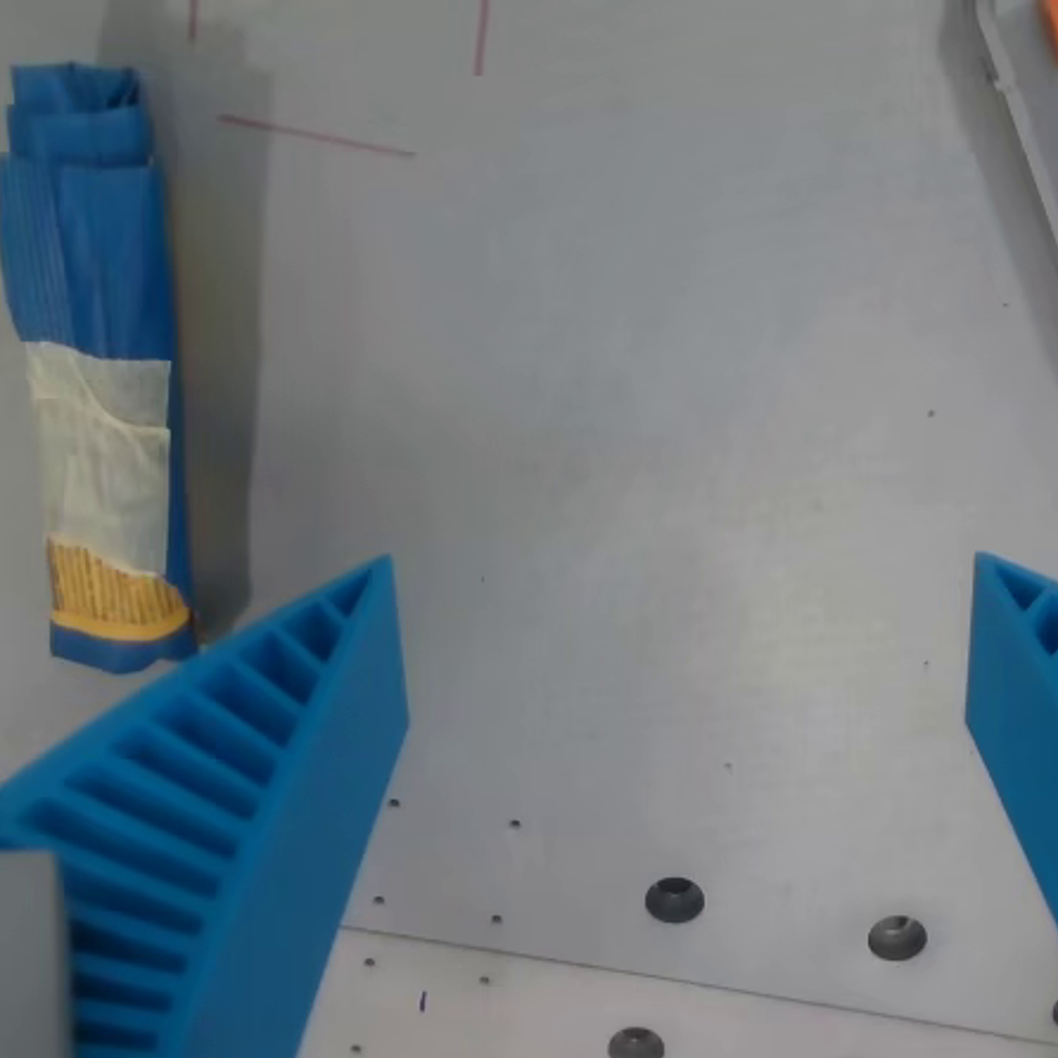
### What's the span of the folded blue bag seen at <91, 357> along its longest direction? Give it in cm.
About 15 cm.

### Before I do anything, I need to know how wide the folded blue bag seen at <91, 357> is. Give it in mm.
About 35 mm.

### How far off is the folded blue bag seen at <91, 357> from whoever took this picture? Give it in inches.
About 13 in.

